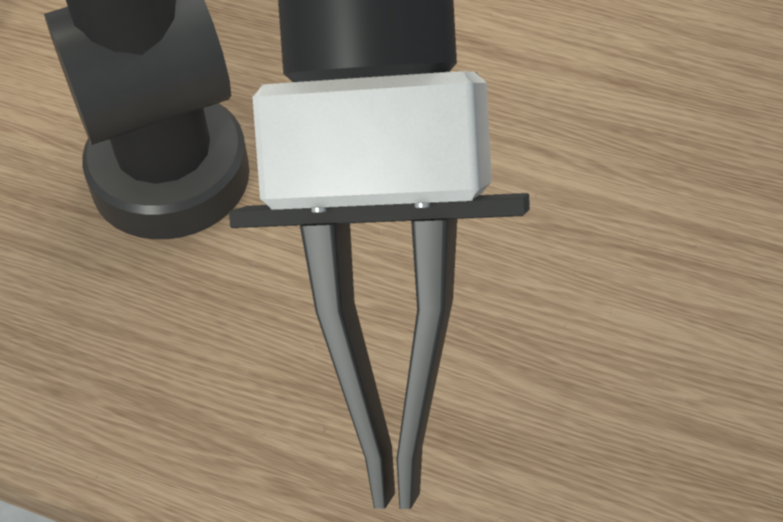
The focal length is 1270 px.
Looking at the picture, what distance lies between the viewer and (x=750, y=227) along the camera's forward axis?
84.1cm

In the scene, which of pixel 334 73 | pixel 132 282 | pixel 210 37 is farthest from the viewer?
pixel 132 282

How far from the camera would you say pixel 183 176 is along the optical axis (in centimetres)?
83.7

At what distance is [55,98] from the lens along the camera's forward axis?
36.66 inches

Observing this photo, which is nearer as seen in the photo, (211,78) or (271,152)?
(271,152)

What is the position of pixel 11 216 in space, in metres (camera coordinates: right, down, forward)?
(-0.258, -0.030, 0.867)

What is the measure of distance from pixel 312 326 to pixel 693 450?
245mm

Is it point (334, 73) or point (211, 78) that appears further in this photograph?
point (211, 78)

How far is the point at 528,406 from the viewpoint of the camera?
0.767 m

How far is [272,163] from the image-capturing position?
1.339 ft

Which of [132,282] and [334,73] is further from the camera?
[132,282]

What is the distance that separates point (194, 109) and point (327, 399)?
19.8 cm

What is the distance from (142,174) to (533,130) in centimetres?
27.3

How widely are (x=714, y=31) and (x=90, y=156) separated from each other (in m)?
0.464

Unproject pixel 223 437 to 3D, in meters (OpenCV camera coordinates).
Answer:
(-0.100, 0.106, 0.762)

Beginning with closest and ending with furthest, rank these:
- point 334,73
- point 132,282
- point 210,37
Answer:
point 334,73, point 210,37, point 132,282

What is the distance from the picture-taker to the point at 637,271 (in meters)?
0.824

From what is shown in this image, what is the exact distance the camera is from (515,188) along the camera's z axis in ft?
2.845

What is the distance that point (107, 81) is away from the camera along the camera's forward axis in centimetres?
74.4

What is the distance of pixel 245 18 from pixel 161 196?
20.9cm

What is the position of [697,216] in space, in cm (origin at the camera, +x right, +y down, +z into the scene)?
(20.4, -3.0, 84.8)

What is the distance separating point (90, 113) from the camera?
2.460 feet

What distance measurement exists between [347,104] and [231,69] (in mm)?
560
